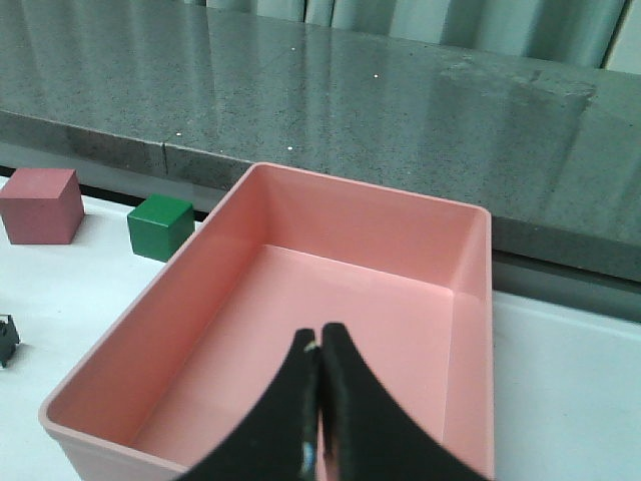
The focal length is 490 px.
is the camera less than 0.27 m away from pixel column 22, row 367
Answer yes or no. No.
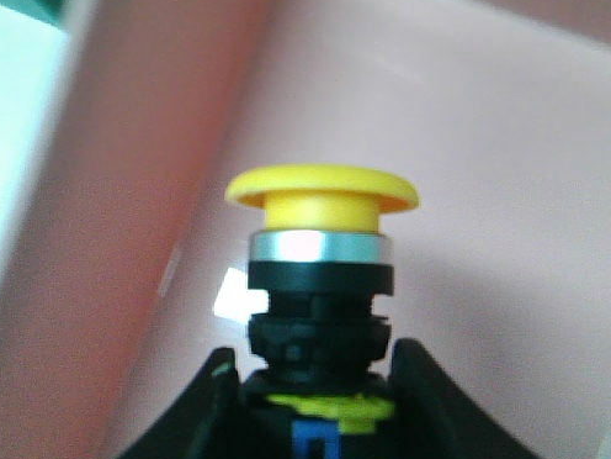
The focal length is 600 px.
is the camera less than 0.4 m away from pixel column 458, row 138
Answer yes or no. Yes.
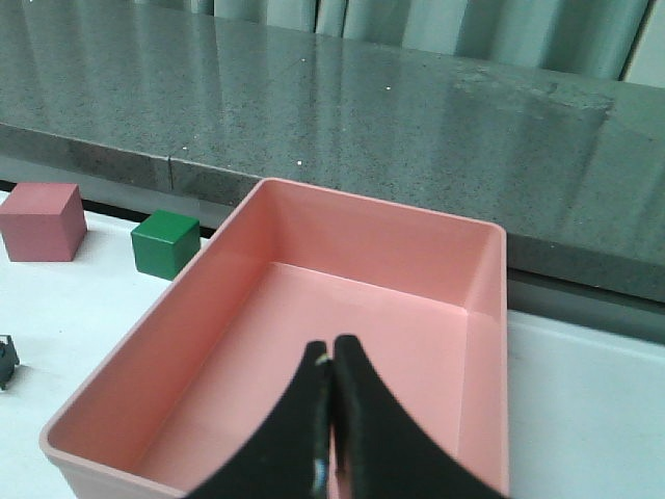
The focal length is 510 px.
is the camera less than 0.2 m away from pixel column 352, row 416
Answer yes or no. Yes.
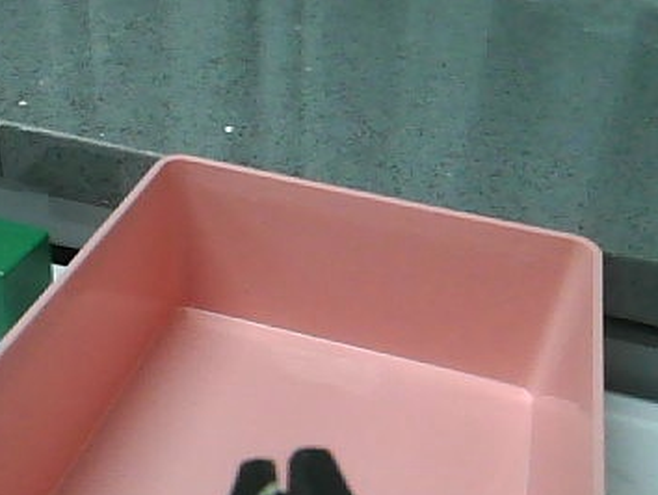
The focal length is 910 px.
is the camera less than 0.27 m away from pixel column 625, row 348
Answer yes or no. No.
